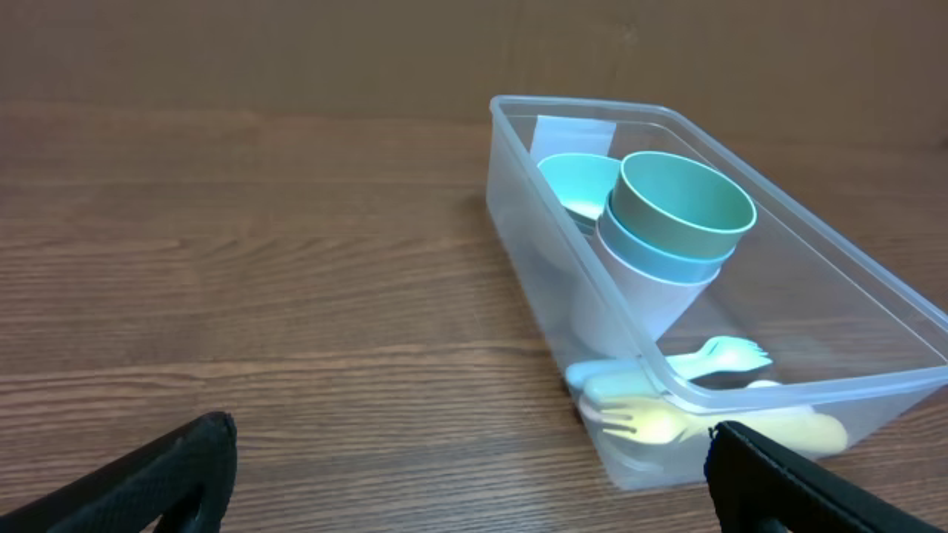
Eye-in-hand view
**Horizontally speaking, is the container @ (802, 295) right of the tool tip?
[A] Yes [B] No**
A

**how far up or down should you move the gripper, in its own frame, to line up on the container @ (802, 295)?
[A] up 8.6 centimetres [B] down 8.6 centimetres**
B

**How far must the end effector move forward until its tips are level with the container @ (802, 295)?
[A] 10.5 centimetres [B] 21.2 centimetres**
B

